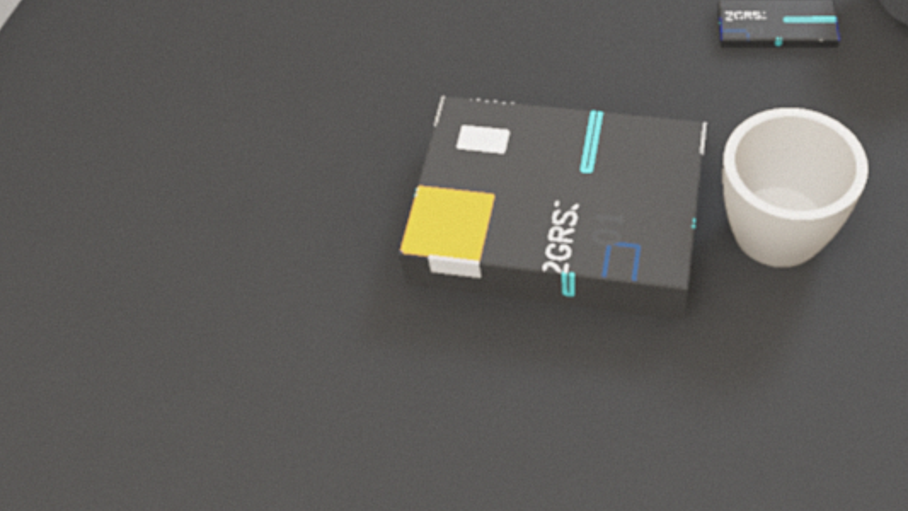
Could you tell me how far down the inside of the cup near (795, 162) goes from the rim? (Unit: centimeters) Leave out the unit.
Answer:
4.1
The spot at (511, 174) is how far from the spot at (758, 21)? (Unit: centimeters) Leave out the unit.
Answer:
16.1
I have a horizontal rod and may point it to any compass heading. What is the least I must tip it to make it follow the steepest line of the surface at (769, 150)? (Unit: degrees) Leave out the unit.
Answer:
81
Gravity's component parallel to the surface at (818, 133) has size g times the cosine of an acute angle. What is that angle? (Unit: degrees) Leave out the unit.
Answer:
4
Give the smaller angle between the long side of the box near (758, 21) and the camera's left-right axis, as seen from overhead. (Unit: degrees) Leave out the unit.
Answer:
5
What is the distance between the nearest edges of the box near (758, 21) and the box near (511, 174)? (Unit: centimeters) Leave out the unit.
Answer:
6.9
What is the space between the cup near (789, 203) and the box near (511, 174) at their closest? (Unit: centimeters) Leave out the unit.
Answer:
1.1
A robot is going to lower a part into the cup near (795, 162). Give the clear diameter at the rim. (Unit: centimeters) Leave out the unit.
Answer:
4.9
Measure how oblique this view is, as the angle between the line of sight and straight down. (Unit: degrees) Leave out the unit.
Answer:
33
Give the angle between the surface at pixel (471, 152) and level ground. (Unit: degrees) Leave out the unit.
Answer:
0
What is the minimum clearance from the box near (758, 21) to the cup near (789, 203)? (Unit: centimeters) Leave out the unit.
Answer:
8.4
